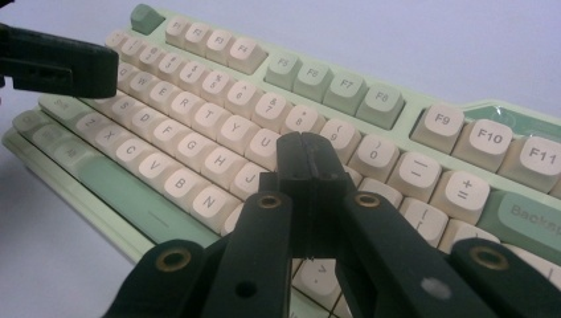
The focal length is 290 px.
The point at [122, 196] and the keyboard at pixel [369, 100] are 12.7 cm apart.
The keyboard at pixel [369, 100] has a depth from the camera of 13.5 cm.
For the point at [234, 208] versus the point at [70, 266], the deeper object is the point at [70, 266].
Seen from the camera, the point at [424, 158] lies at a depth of 11.9 cm.
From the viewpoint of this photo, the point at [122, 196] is 13.8 cm away.
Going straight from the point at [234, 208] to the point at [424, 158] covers 8.3 cm.
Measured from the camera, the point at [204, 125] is 15.0 cm away.
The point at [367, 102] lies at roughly 13.5 cm from the camera.
